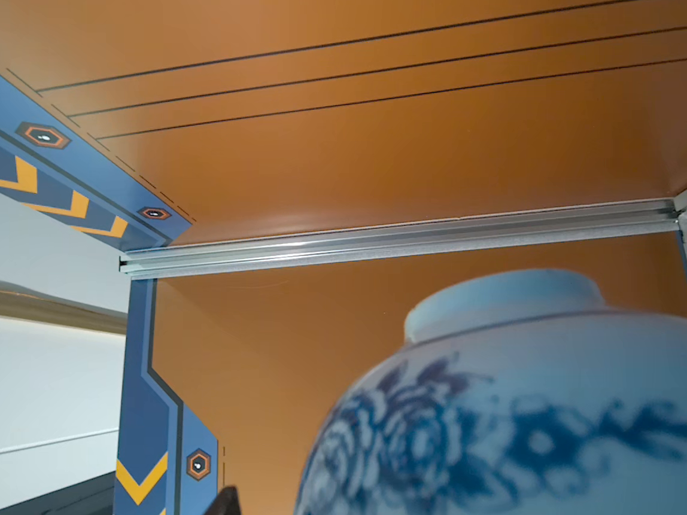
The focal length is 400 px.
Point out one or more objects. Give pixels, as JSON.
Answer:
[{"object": "blue-floral white bowl", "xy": [588, 488]}]

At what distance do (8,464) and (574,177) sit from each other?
7.092 feet

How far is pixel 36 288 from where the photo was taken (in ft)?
5.814

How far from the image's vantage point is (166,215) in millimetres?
611

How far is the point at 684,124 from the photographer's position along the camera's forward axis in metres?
0.465

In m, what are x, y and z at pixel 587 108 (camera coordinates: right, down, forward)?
(0.255, -0.144, 0.429)

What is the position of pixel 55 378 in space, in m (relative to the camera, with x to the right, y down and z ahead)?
(-1.334, 0.533, 1.837)

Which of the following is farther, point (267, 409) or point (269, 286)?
point (269, 286)

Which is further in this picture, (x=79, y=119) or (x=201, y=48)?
(x=79, y=119)

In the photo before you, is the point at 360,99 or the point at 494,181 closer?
the point at 360,99

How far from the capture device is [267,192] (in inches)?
22.25

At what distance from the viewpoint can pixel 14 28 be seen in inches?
11.82

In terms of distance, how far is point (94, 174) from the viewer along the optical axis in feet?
1.617

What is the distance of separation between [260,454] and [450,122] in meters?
0.560

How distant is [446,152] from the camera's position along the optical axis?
493 mm

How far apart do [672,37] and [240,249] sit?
0.623 m

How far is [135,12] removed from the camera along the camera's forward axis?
0.294 m

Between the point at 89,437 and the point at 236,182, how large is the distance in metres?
2.114
